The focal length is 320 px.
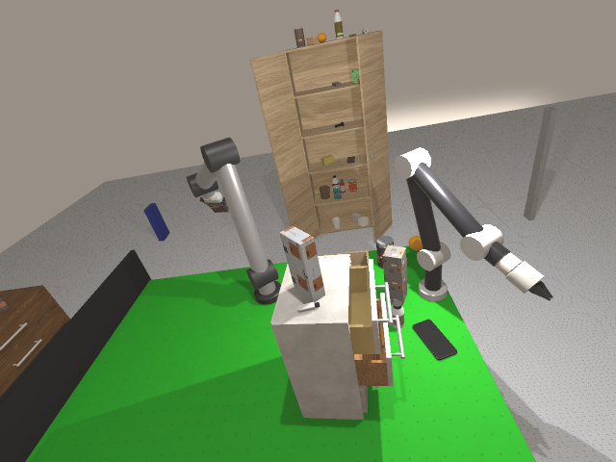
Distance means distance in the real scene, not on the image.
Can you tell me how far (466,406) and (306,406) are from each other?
44.0 centimetres

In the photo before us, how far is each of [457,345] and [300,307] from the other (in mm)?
615

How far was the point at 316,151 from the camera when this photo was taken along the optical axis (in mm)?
2861

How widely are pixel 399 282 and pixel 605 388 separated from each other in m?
1.209

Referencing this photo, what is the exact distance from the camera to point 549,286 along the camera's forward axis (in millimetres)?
2017

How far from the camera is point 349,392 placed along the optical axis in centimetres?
82.4

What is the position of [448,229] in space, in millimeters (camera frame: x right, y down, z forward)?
(1212, -13, 2732)

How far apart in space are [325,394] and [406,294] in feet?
1.860

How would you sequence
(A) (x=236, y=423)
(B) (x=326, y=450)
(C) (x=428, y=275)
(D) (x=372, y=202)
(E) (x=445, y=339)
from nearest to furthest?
(B) (x=326, y=450) → (A) (x=236, y=423) → (E) (x=445, y=339) → (C) (x=428, y=275) → (D) (x=372, y=202)

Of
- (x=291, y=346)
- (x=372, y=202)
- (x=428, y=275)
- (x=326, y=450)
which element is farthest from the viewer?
(x=372, y=202)

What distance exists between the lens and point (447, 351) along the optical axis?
3.307 ft

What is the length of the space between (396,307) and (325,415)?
0.408 m

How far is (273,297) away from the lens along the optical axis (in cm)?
134.1

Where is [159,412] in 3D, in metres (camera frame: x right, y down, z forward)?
(-0.481, 0.587, 1.020)

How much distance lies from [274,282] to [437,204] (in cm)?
76.8

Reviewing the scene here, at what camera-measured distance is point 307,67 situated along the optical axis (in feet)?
8.229

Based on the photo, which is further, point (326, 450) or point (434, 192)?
point (434, 192)

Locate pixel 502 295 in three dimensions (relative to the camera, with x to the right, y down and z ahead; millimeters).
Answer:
(1251, 411, 2025)

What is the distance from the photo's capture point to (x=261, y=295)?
53.63 inches

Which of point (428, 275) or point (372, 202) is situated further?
point (372, 202)

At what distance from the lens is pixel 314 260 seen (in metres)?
0.707

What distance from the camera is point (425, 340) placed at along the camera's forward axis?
1057 millimetres

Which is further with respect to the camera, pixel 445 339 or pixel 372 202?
pixel 372 202
